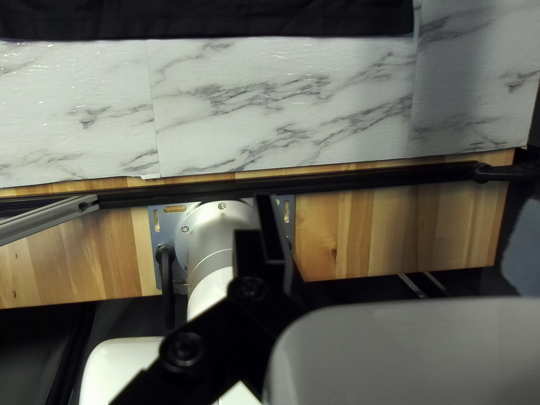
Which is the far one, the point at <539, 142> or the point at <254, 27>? the point at <539, 142>
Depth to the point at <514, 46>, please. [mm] 547mm
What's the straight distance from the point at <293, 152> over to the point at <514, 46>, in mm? 279mm
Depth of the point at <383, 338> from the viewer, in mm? 76mm
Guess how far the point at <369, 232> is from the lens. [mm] 604mm
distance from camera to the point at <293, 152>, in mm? 542mm
